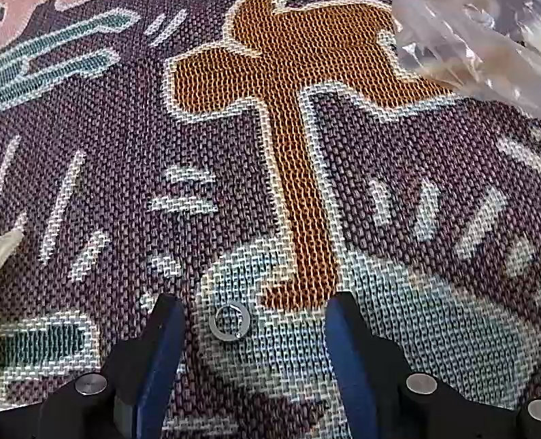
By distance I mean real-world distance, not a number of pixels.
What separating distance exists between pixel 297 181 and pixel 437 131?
62mm

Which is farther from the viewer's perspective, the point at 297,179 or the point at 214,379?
the point at 297,179

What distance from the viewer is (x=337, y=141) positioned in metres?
0.16

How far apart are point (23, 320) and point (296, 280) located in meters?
0.10

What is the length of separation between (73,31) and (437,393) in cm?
26.1

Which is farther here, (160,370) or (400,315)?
(400,315)

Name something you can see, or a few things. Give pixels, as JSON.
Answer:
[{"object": "small silver ring", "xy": [230, 321]}]

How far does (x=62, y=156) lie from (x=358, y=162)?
0.13m

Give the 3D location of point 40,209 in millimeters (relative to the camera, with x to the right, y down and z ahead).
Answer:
(-98, -3, 160)

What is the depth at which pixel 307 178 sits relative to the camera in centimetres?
15.3

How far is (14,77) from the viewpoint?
0.21 meters

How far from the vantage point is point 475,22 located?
13.1cm

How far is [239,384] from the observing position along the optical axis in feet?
0.40

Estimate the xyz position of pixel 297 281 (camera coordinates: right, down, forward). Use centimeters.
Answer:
(0.9, 2.0, 13.6)

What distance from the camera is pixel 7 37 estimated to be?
0.23 metres

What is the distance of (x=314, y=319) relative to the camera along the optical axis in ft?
0.42

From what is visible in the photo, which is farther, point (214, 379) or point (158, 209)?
point (158, 209)

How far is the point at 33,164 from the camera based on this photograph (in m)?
0.17
